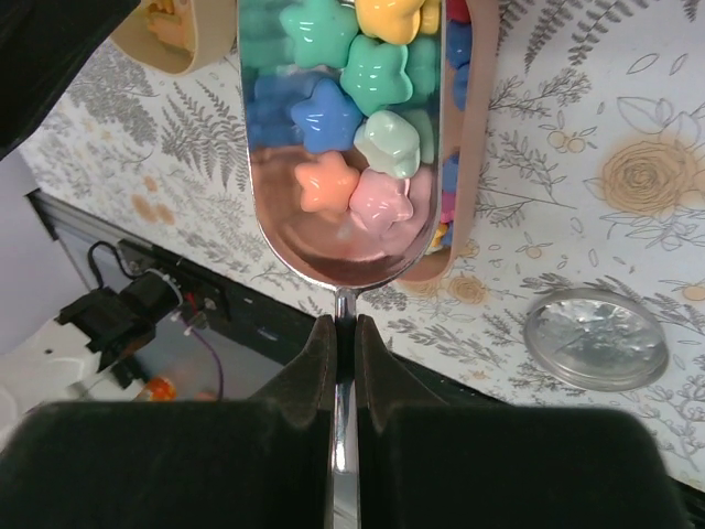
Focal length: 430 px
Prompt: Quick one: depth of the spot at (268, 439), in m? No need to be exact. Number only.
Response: 0.04

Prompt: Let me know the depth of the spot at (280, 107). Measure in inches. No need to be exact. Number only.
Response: 5

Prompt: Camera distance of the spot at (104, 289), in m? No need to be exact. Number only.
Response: 0.53

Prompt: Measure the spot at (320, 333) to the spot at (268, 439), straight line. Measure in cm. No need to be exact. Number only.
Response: 8

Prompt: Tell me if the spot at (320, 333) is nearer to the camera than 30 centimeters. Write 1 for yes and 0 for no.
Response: 1

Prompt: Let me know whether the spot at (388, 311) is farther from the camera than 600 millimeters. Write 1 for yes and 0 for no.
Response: 0

